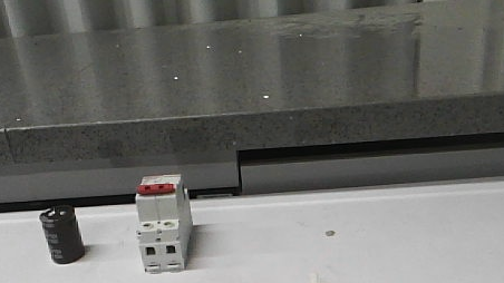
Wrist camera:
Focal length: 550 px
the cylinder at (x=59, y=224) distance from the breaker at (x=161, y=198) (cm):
9.9
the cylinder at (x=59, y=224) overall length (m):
0.052
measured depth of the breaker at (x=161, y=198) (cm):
46.2
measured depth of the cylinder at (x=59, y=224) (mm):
487
